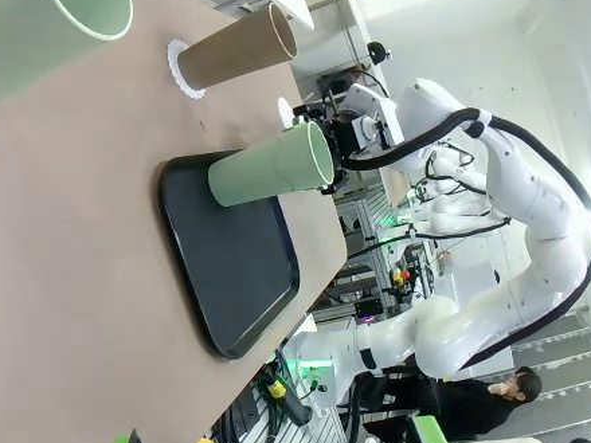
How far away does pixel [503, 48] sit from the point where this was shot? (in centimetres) 458.5
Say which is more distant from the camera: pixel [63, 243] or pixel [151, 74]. pixel [151, 74]
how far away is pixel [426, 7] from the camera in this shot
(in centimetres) 387.1
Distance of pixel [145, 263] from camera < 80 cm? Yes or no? Yes
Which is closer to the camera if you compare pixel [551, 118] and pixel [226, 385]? pixel [226, 385]
